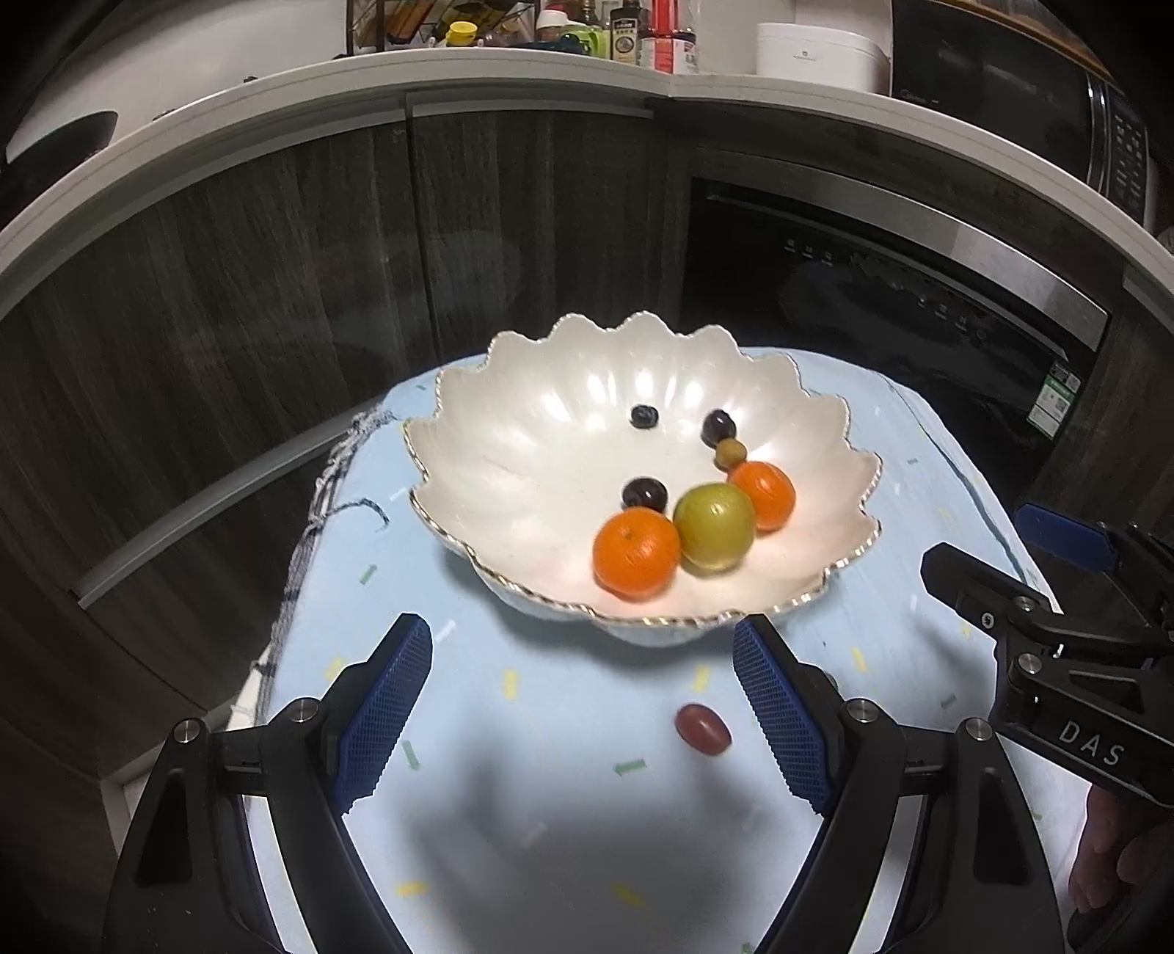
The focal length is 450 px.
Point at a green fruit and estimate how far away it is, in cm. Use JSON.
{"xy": [714, 527], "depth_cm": 22.7}
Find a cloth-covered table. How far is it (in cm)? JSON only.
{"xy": [513, 808], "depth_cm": 16.5}
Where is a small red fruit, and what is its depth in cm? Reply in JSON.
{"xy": [703, 729], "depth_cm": 18.0}
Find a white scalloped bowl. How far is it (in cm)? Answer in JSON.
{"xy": [528, 456], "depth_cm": 31.7}
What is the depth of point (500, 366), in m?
0.32
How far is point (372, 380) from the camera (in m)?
0.47
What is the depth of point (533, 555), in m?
0.25
